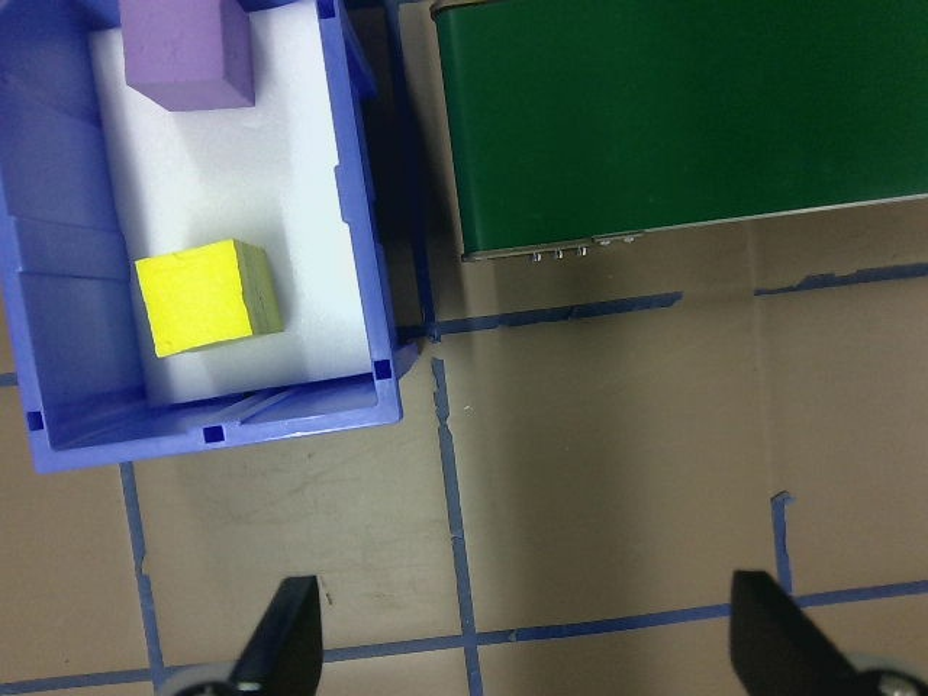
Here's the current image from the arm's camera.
**Would a gripper entering from the right border of the photo reach the purple block at column 180, row 51 sooner than one entering from the left border?**
no

**If the image were mirrored left to right before planning, on which side, right or left, would the yellow block at column 202, row 296 appear?**
right

